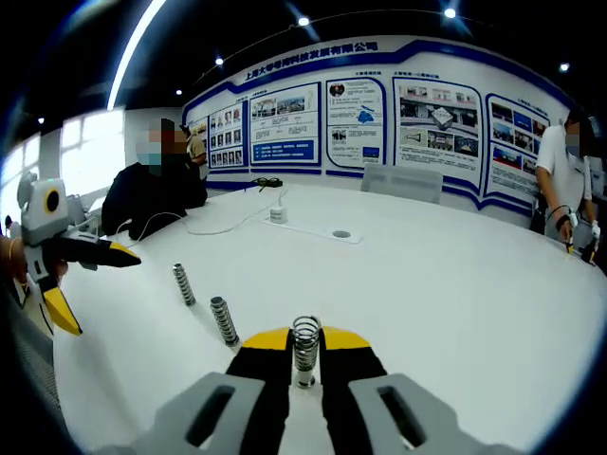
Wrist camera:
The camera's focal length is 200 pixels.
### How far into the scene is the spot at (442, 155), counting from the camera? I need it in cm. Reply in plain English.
The distance from the camera to the spot at (442, 155) is 152.0 cm.

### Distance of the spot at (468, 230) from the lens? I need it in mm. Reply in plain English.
Along the camera's viewing axis, the spot at (468, 230) is 478 mm out.

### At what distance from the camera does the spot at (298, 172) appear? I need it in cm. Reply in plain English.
The spot at (298, 172) sits 247.0 cm from the camera.

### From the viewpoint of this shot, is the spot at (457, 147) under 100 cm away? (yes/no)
No.

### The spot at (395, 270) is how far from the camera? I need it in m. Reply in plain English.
The spot at (395, 270) appears at a camera distance of 0.301 m.

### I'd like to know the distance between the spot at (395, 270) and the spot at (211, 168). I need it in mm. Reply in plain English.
distance from the spot at (395, 270) to the spot at (211, 168) is roughly 3943 mm

